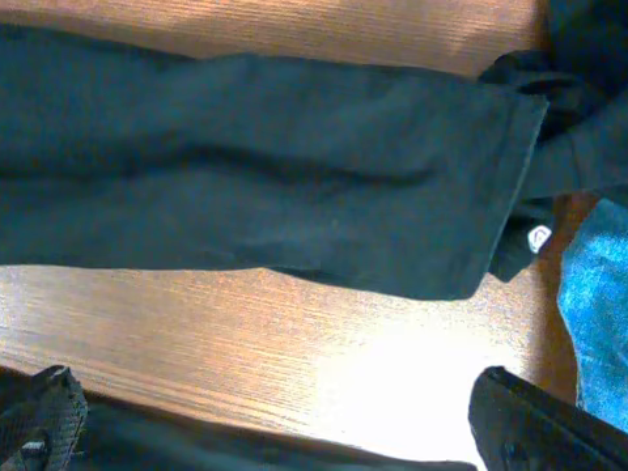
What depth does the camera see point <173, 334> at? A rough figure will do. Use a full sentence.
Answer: The range from the camera to point <173, 334> is 30 cm.
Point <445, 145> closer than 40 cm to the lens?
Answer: Yes.
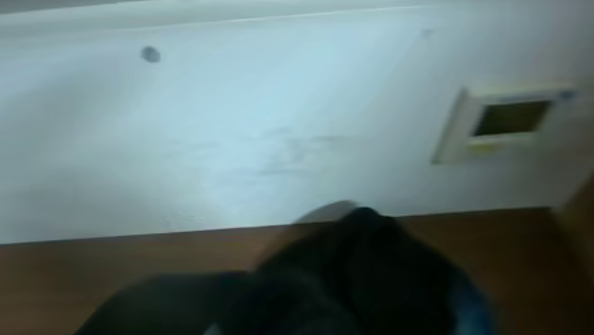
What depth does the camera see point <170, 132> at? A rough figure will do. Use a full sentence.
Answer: The range from the camera to point <170, 132> is 51 cm.
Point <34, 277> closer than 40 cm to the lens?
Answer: No.
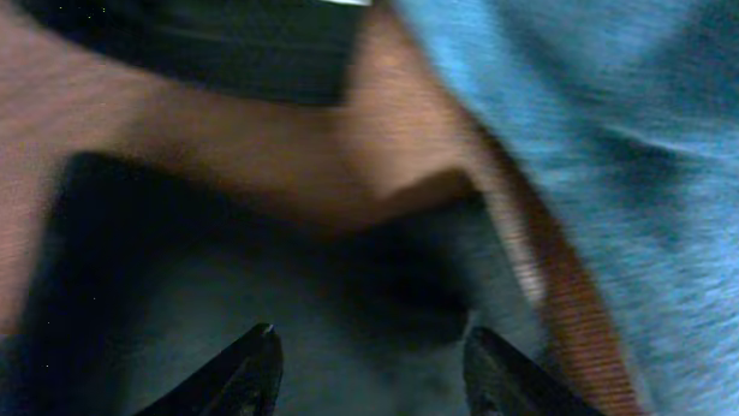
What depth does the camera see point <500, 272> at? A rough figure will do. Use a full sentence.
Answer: The range from the camera to point <500, 272> is 12 cm.
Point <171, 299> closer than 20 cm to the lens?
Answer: Yes.
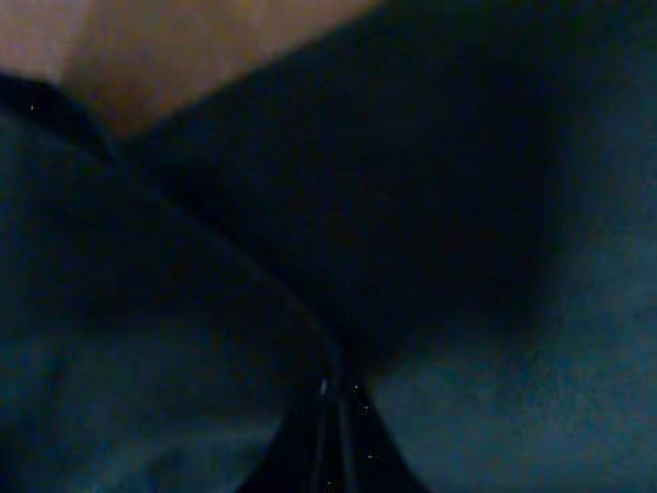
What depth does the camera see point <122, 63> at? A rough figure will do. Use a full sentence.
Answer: The range from the camera to point <122, 63> is 11 cm.
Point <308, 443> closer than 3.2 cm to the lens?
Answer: No.
